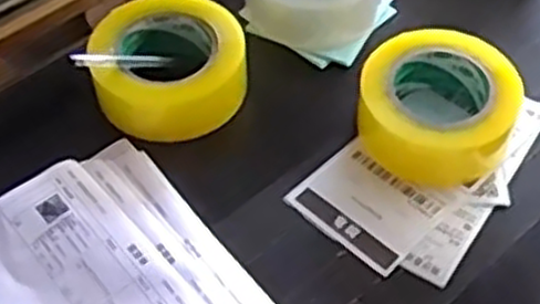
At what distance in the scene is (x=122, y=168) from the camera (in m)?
0.607

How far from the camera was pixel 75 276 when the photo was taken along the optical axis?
0.545 metres

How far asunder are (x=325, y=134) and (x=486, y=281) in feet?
0.531

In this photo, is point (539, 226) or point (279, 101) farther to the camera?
point (279, 101)

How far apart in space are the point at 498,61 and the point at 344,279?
21.1cm

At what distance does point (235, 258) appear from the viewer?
57.5cm

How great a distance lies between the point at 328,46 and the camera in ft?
2.198

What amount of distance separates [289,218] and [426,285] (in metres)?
0.108

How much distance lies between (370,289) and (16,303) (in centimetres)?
23.3

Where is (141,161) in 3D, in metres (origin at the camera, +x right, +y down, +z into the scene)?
(-0.094, 0.007, 0.612)

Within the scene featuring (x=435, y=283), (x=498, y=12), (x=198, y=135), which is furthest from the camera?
(x=498, y=12)

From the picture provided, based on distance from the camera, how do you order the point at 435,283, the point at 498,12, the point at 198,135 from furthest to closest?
the point at 498,12 → the point at 198,135 → the point at 435,283

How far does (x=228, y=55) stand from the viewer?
614 millimetres

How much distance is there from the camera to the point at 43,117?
2.057ft

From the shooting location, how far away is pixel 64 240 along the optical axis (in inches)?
21.94

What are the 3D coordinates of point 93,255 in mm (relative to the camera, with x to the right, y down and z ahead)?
(-116, 69, 551)

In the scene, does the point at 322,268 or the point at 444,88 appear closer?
the point at 322,268

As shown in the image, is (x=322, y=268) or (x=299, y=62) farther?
(x=299, y=62)

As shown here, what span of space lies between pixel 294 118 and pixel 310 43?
0.224 ft

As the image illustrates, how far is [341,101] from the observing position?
0.653 m

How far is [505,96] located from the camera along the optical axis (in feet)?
1.986

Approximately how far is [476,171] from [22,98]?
0.339 metres

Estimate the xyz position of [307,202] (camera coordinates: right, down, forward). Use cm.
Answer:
(2.7, 3.7, 60.4)
